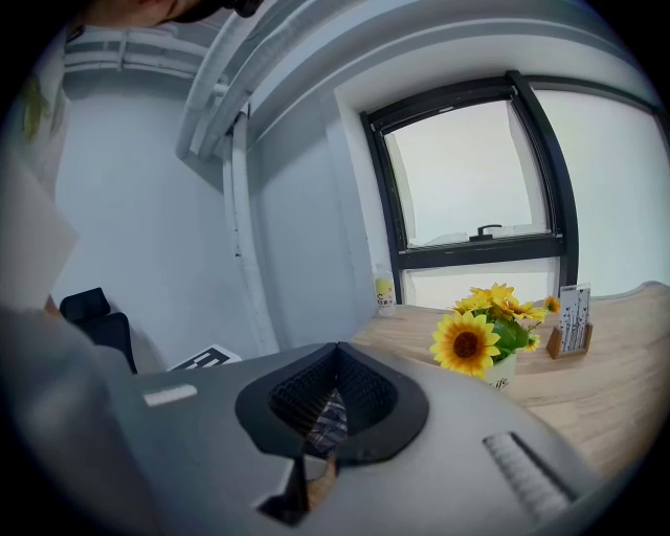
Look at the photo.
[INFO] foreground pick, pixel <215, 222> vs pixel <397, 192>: pixel <397, 192>
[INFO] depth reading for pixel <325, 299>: 0.794 m
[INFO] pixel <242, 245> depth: 0.810 m
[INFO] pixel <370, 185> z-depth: 0.666 m
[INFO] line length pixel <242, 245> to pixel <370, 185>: 0.738 m
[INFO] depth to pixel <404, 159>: 0.718 m
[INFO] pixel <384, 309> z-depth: 0.538 m
